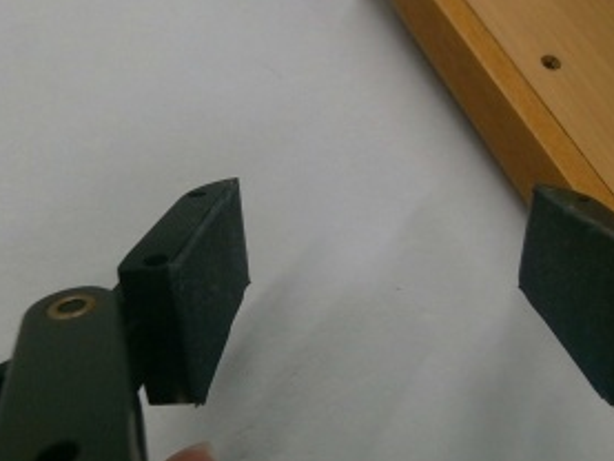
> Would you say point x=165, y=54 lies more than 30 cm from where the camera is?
No
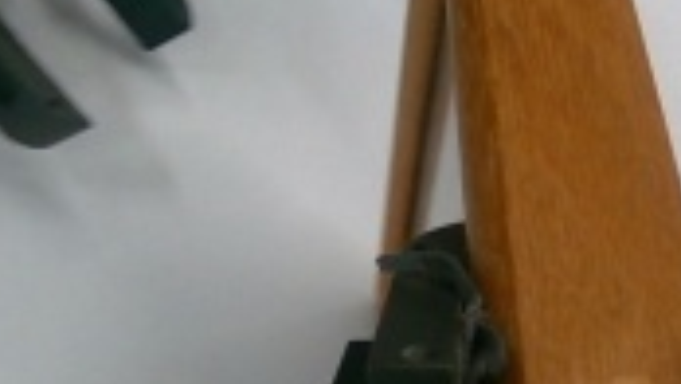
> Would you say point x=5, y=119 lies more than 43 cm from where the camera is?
No
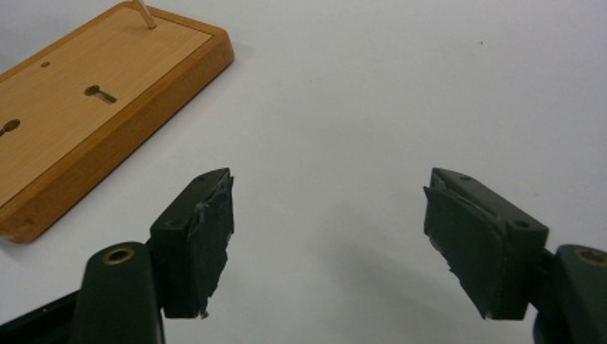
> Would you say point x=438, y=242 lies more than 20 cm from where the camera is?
No
